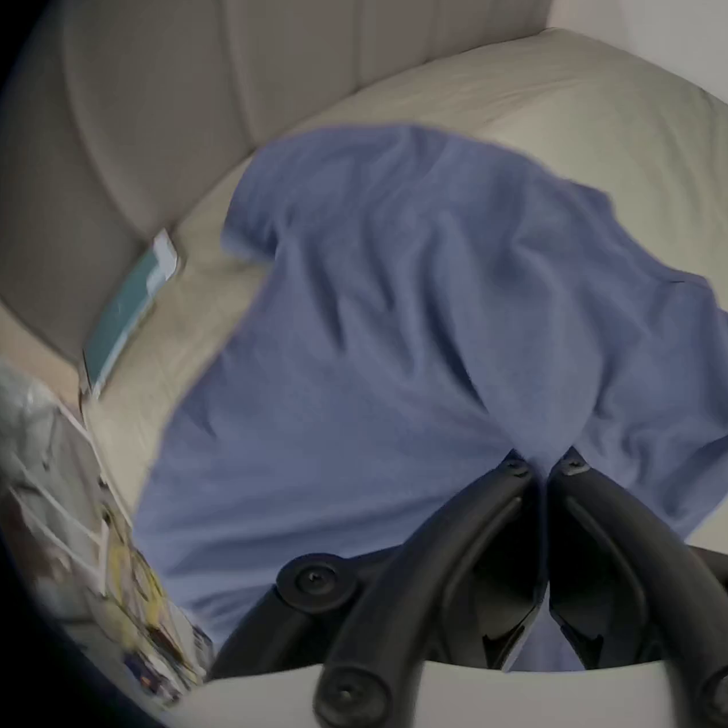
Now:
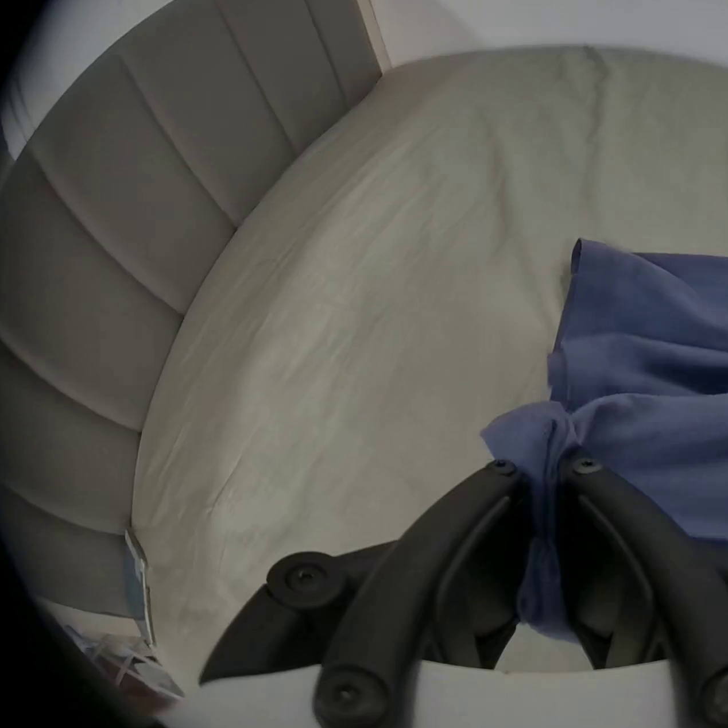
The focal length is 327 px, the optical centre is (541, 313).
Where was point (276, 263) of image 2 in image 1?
[498, 98]
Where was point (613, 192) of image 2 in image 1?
[720, 172]
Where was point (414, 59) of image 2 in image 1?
[574, 32]
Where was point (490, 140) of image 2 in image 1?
[653, 114]
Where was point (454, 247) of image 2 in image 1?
[644, 151]
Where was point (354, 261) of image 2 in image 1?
[578, 126]
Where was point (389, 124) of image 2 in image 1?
[575, 68]
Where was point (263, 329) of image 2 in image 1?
[494, 126]
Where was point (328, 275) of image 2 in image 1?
[557, 124]
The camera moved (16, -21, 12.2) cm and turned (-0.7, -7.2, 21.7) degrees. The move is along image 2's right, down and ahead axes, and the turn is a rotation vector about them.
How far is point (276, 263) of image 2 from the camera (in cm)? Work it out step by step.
In image 1: (498, 98)
Lens distortion: too large to triangulate
Depth ≈ 26.4 cm
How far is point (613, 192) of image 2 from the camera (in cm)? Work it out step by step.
In image 1: (720, 172)
Lens distortion: too large to triangulate
Depth ≈ 26.2 cm
